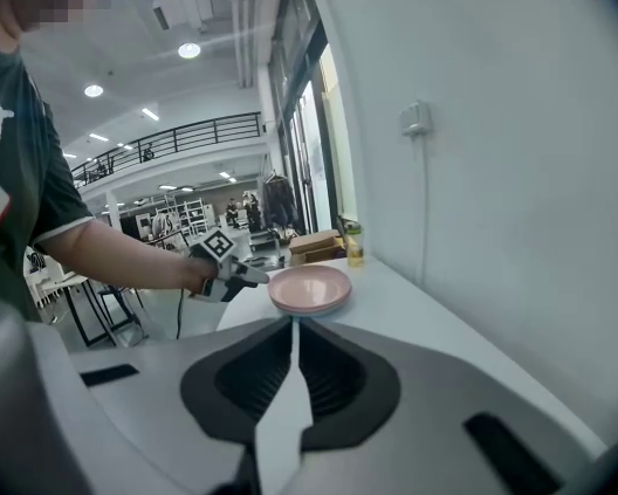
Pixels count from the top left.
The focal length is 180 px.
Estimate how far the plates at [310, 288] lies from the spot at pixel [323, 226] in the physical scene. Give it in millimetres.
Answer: 1795 millimetres.
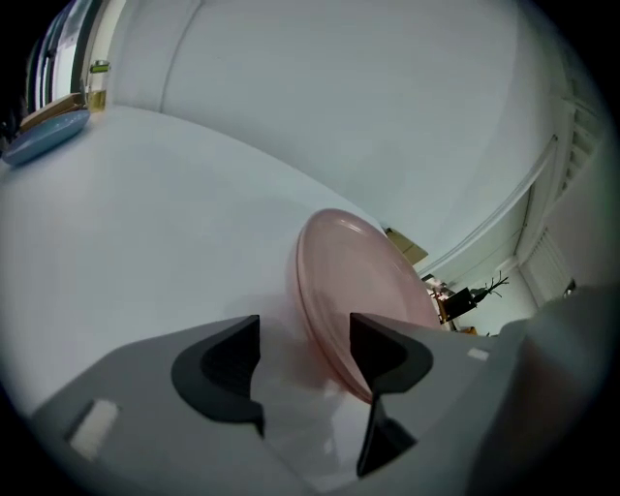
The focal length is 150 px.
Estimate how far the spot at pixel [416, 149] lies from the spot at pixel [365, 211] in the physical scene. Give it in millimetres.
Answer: 331 millimetres.
